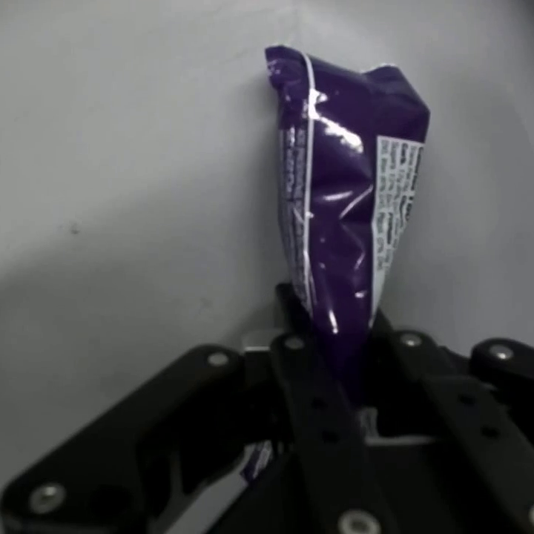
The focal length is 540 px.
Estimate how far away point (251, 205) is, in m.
0.167
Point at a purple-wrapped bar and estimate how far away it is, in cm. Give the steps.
Position in the image: (340, 177)
Endpoints: (279, 221), (411, 209)
Apparent size = sqrt((411 - 279)**2 + (221 - 209)**2) = 133 px
True size ~ 3.4 cm
Depth = focal length * true size / apparent size = 540 * 3.4 / 133 = 13.8 cm
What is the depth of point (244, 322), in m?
0.178
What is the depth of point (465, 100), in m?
0.157
